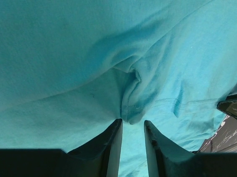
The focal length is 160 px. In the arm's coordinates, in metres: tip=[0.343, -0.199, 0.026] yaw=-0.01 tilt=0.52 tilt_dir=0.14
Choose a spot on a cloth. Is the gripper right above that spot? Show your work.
Cloth: at (84, 63)
Going straight down, the gripper lands at: (128, 116)
Gap right in the picture ≈ -0.028 m
Gap up in the picture ≈ 0.065 m
Picture right, in the arm's axes = (cos(yaw), sin(yaw)) = (cos(-0.01), sin(-0.01)) = (1.000, -0.010)
Picture up, in the arm's axes = (-sin(yaw), cos(yaw)) = (0.010, 1.000)
Move = gap right · picture right + gap up · picture up = -0.028 · (1.000, -0.010) + 0.065 · (0.010, 1.000) = (-0.027, 0.065) m
New position = tip + move = (0.343, -0.199) + (-0.027, 0.065) = (0.316, -0.134) m
Distance to move = √((-0.027)² + 0.065²) = 0.070 m
Lined up (within 0.02 m)? 0.070 ≥ 0.02, so no
